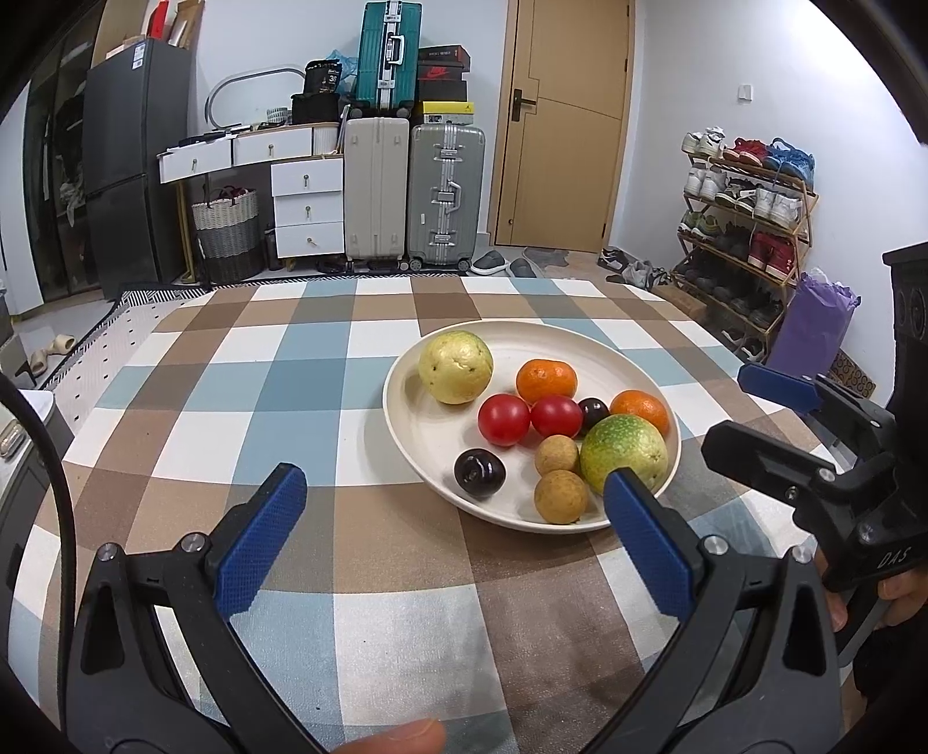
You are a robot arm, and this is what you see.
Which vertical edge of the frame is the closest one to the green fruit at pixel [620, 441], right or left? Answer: right
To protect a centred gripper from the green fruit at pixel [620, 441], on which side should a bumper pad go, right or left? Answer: right
